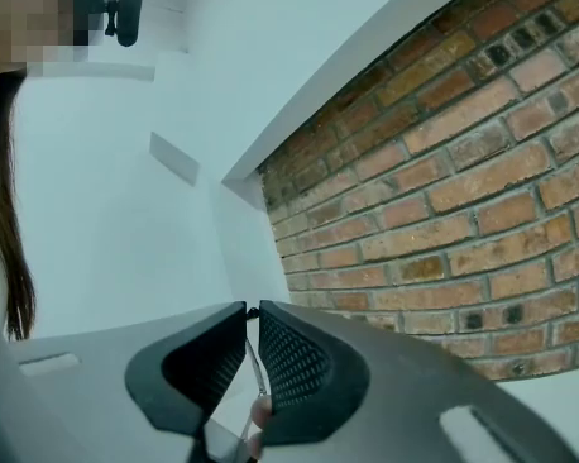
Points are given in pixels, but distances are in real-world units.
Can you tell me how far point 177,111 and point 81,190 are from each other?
1.568 ft

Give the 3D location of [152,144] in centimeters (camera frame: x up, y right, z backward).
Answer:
(30.7, -48.8, -53.1)

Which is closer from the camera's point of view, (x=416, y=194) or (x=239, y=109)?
(x=416, y=194)

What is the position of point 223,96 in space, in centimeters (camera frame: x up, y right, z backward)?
(44.2, -20.7, -50.8)

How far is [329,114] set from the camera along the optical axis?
447 millimetres

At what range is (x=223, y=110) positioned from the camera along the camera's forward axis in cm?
52.0

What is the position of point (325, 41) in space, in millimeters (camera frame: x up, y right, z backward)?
(332, 79, -246)

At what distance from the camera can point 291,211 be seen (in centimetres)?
61.4

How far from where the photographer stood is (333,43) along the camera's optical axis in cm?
24.0

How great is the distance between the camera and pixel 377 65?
0.327 m

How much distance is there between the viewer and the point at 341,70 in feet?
0.989

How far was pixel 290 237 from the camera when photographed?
2.093ft

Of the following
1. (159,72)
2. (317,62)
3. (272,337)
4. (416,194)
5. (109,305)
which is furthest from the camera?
(159,72)

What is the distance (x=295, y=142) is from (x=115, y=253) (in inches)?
25.91

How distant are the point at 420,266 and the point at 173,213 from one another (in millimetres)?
687

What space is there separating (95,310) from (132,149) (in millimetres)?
563

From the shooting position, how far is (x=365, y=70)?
34.8cm

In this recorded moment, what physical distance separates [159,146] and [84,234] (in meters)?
0.397

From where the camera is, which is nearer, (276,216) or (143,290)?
(143,290)

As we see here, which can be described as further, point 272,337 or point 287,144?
point 287,144

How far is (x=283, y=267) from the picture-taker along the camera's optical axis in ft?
2.243

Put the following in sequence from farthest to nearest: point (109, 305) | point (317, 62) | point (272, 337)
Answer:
point (109, 305) > point (317, 62) > point (272, 337)

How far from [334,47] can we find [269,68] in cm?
17.8
